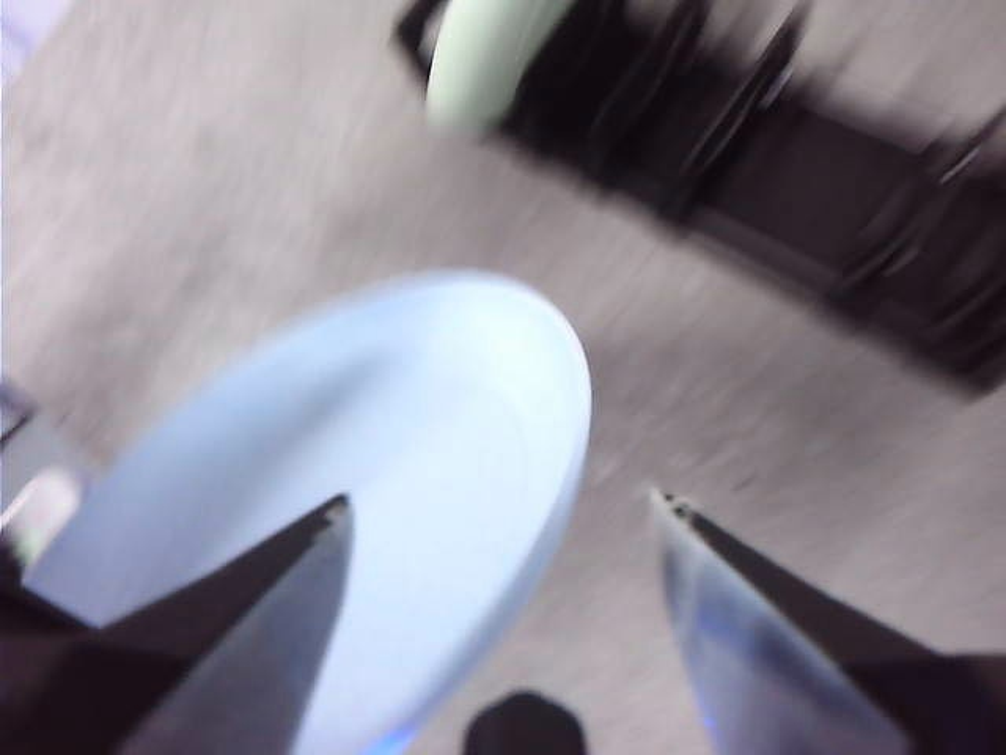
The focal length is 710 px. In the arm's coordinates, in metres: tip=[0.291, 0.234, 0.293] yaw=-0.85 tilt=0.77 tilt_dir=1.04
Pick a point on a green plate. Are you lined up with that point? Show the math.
Green plate: at (480, 55)
Spot straight below the gripper: (660, 596)
Gap right in the image: about -0.063 m
Gap up in the image: about 0.262 m
Image right, in the arm's axes = (cos(yaw), sin(yaw)) = (cos(-0.85), sin(-0.85)) = (0.660, -0.751)
Image up, in the arm's axes = (-sin(yaw), cos(yaw)) = (0.751, 0.660)
Move = gap right * image right + gap up * image up = -0.063 * (0.660, -0.751) + 0.262 * (0.751, 0.660) = (0.155, 0.220) m
Goal = tip + move = (0.291, 0.234) + (0.155, 0.220) = (0.446, 0.454) m
Length of the move = sqrt(0.155^2 + 0.220^2) = 0.269 m
Lined up (within 0.02 m)? 0.269 >= 0.02, so no
